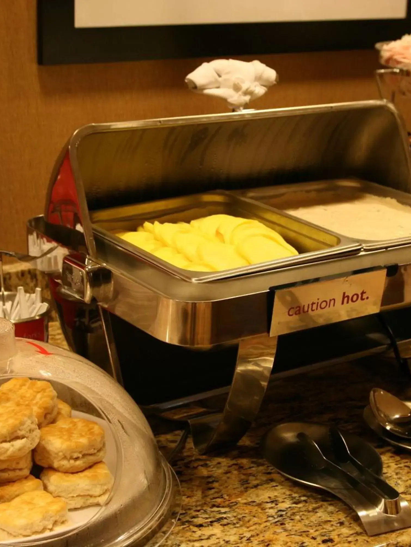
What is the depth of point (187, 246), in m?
1.218
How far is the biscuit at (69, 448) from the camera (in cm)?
100.2
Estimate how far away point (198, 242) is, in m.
1.228
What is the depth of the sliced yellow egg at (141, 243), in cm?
124.3
